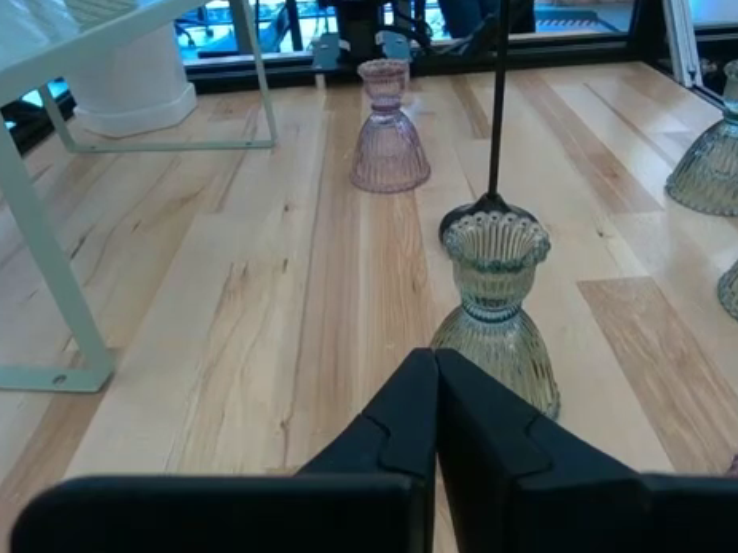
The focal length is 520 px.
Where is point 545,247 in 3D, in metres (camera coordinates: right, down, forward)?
(0.069, -0.011, 0.199)

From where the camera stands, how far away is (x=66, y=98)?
2.134 ft

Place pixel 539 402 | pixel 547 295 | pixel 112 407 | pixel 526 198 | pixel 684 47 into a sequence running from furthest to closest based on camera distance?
1. pixel 684 47
2. pixel 526 198
3. pixel 547 295
4. pixel 112 407
5. pixel 539 402

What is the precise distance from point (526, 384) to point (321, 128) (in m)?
0.412

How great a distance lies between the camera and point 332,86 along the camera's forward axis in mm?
678

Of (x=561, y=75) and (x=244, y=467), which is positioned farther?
(x=561, y=75)

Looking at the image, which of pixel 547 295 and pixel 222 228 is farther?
pixel 222 228

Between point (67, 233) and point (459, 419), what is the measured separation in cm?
42.6

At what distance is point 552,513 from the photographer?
47 mm

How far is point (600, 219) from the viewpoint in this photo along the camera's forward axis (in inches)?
14.55

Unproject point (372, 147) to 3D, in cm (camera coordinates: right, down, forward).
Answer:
(0.3, -10.7, 42.9)

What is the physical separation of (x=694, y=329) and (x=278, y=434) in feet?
0.746

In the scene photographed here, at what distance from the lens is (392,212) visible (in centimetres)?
40.0

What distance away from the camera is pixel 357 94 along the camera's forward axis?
2.098 ft

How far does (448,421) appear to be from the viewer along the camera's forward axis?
0.280ft

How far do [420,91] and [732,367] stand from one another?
1.592 ft

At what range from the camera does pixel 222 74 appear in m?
0.692

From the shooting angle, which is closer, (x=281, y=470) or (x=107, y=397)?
(x=281, y=470)

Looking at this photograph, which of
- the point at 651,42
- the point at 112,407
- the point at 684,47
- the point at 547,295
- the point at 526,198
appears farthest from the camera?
the point at 651,42

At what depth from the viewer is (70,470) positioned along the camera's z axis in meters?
0.236

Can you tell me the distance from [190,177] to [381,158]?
0.604ft

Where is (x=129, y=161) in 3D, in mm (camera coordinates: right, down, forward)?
(-238, -114, 524)

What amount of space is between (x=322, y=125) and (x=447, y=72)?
21.8 cm
